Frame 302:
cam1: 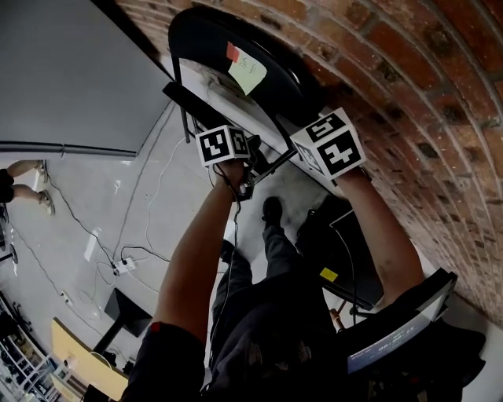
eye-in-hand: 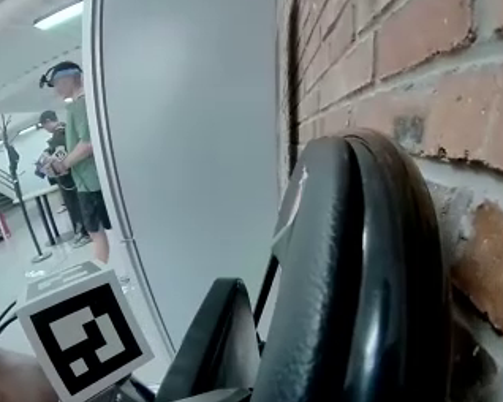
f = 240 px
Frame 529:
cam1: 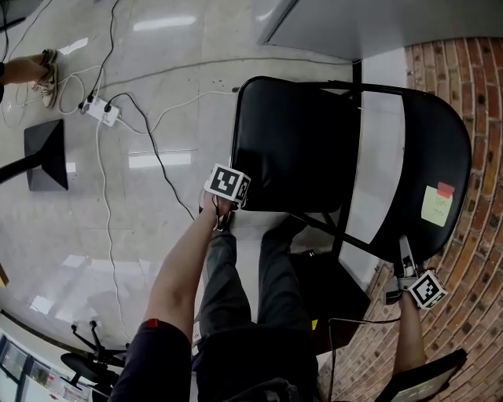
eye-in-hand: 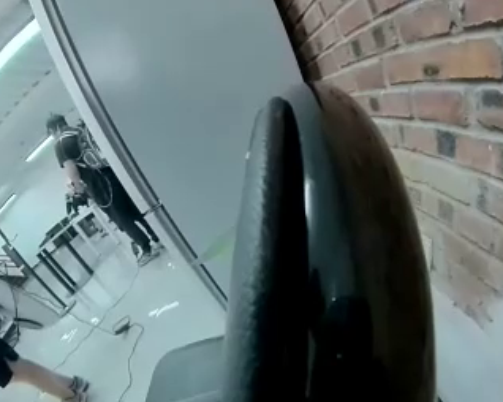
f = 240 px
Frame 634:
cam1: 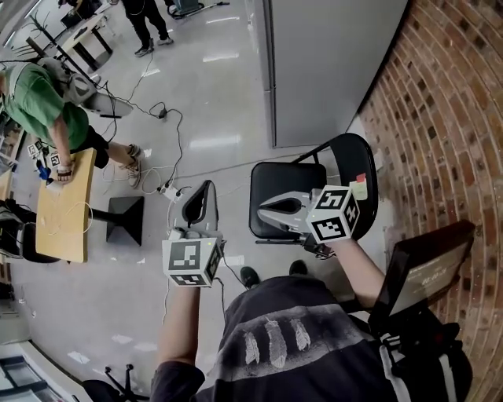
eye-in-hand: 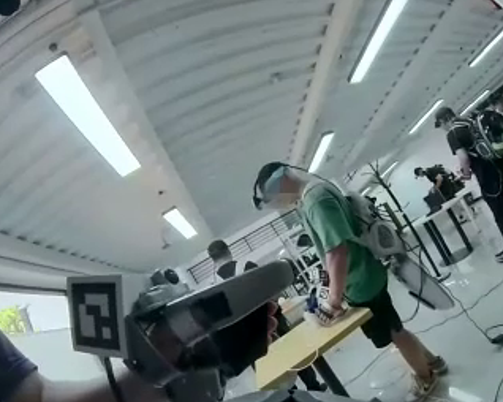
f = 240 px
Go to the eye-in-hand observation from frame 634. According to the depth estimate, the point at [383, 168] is 4350 mm from the camera.
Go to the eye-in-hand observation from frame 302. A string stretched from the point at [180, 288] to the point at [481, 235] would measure 869 mm.
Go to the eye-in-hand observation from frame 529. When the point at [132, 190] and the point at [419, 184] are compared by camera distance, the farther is the point at [132, 190].
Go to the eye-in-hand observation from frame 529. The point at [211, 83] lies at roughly 605 mm from the camera.
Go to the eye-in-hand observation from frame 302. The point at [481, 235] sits 71 mm from the camera.
